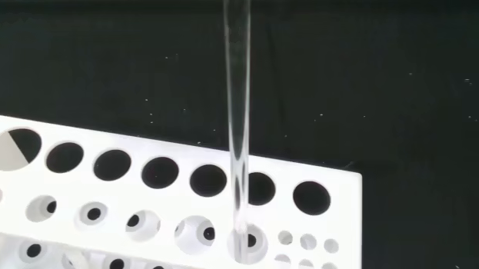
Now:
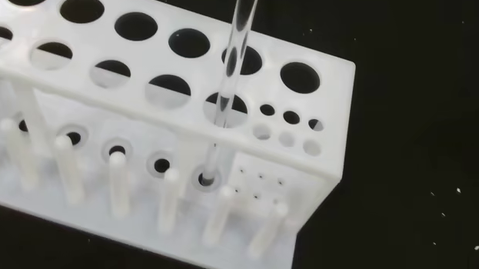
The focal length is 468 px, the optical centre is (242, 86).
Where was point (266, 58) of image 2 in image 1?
[278, 181]
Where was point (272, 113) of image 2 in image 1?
[290, 240]
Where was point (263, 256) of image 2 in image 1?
out of view
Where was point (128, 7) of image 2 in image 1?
[151, 153]
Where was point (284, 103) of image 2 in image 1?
[299, 227]
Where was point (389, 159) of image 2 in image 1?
[413, 236]
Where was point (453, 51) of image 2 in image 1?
[462, 111]
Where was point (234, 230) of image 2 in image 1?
out of view
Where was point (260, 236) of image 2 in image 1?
out of view
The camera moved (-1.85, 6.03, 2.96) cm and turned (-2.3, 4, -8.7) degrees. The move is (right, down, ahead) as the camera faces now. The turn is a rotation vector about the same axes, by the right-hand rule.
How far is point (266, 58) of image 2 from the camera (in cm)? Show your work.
Match in image 1: (278, 181)
Lens distortion: small
Without the rotation = (278, 181) rotated by (2.3, -4, 8.7) degrees = (232, 163)
Shift in y = 163 - 58 = 105 px
Pixels from centre = 163 - 86 = 77 px
Depth = (focal length * move down - pixels from centre * move ahead) / shift = (468 * 6.03 - 77 * 2.96) / 105 = (2822.04 - 227.92) / 105 = 2594.12 / 105 = 24.7 cm
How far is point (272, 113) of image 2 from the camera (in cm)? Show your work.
Match in image 1: (290, 240)
Lens distortion: small
Without the rotation = (290, 240) rotated by (2.3, -4, 8.7) degrees = (235, 222)
Shift in y = 222 - 113 = 109 px
Pixels from centre = 222 - 86 = 136 px
Depth = (focal length * move down - pixels from centre * move ahead) / shift = (468 * 6.03 - 136 * 2.96) / 109 = (2822.04 - 402.56) / 109 = 2419.48 / 109 = 22.2 cm
